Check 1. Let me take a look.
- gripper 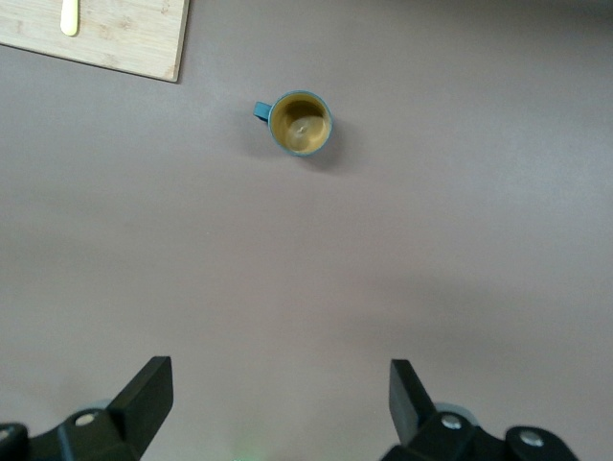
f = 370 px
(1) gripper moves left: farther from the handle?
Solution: no
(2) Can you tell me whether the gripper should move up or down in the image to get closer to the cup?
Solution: up
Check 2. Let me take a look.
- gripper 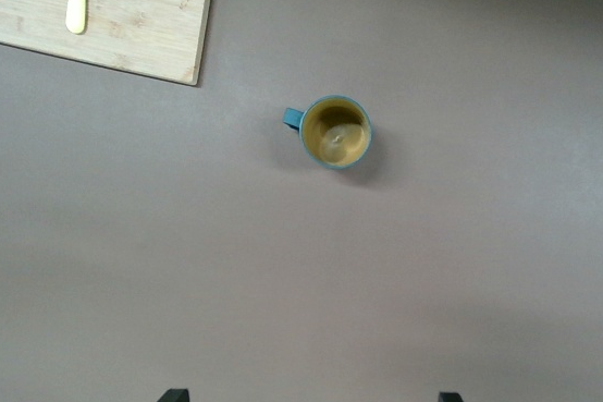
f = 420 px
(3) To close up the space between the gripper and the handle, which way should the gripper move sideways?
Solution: left
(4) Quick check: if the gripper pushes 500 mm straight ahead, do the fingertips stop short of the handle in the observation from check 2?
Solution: no
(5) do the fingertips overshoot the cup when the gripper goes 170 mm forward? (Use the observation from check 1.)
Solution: no
